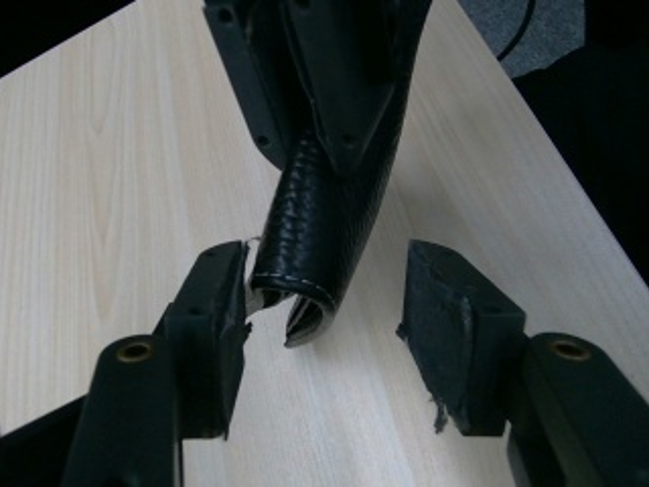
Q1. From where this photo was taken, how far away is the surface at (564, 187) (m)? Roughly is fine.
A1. 0.21 m

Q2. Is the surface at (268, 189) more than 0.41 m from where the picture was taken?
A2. no

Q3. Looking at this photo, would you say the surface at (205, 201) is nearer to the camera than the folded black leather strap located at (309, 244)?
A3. no

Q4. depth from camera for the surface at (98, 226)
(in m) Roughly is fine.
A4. 0.27 m

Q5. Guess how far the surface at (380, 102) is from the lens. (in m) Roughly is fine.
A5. 0.10 m

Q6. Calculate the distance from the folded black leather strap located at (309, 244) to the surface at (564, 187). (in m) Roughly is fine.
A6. 0.16 m

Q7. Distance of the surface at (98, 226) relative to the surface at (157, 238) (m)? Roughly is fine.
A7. 0.05 m

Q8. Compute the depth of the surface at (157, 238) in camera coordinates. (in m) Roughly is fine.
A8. 0.26 m

